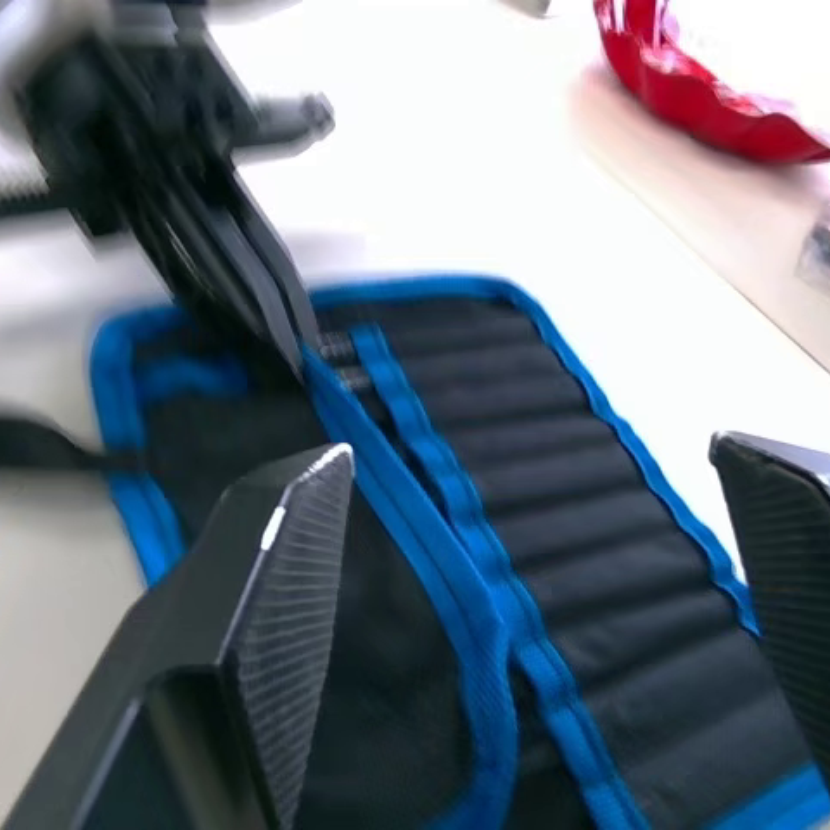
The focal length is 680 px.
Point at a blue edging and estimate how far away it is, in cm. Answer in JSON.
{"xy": [609, 799], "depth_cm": 15.3}
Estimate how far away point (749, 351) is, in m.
0.315
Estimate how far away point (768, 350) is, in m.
0.321
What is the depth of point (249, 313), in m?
0.188
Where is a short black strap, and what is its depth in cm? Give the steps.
Location: (2, 441)
Edge pixels: (29, 469), (30, 419)
Size in the image = √((30 − 29)² + (469 − 419)²) = 50 px
True size ≈ 1.3 cm
Distance from the camera = focal length × true size / size in the image = 680 × 1.3 / 50 = 17.7 cm
